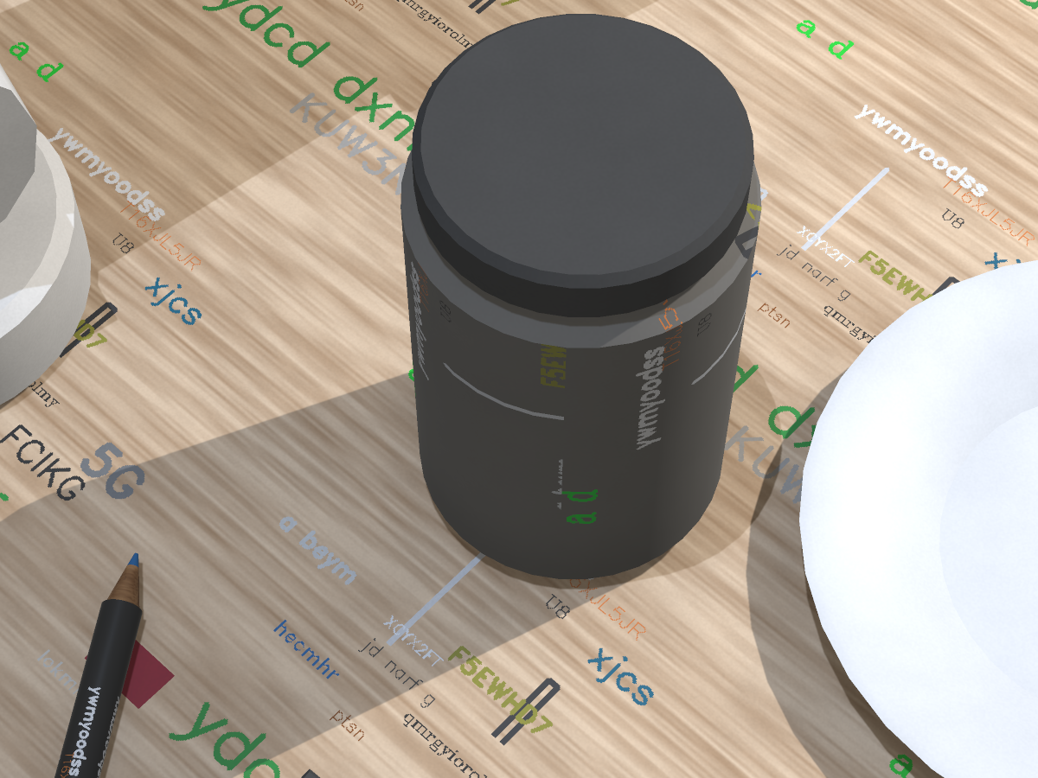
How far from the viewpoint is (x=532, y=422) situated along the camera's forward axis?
51.3cm

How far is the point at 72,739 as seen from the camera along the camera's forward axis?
1.809 ft

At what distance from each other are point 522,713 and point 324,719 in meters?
0.049

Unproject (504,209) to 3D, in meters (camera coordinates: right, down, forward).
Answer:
(-0.003, -0.037, 0.477)

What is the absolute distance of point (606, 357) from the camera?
0.487 m

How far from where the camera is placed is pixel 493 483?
546 millimetres

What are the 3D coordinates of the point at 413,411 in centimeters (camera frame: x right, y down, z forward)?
(-2.8, 0.6, 61.0)

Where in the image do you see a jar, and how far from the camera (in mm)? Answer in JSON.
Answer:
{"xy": [577, 290], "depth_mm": 470}

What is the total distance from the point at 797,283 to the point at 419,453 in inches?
4.64

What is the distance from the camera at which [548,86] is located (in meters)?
0.494

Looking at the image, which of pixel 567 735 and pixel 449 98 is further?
pixel 567 735

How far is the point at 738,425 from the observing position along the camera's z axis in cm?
60.8

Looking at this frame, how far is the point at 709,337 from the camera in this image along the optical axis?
0.501 meters

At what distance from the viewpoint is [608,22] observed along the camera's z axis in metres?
0.503

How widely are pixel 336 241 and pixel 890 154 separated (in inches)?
6.30

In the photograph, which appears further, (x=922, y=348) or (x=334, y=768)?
(x=922, y=348)

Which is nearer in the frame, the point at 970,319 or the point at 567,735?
the point at 567,735

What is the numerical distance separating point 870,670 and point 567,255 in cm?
14.8
